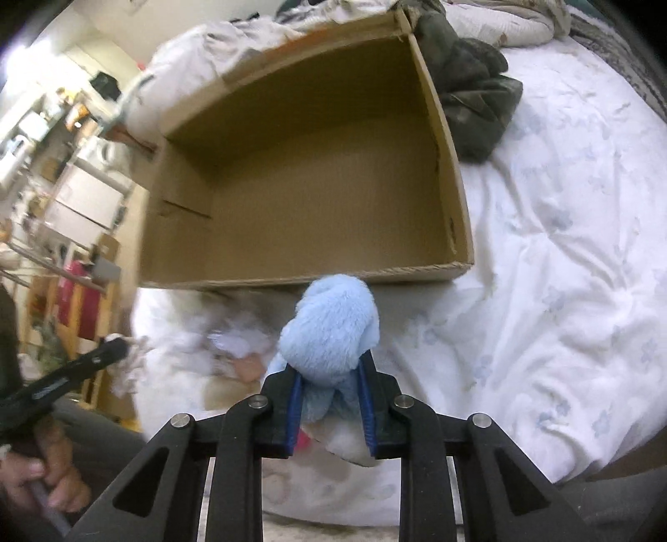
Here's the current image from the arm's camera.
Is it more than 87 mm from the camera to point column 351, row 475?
Yes
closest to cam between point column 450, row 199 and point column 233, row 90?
Point column 450, row 199
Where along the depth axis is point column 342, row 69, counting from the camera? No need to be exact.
156 mm
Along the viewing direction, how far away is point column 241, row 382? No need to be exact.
213 mm
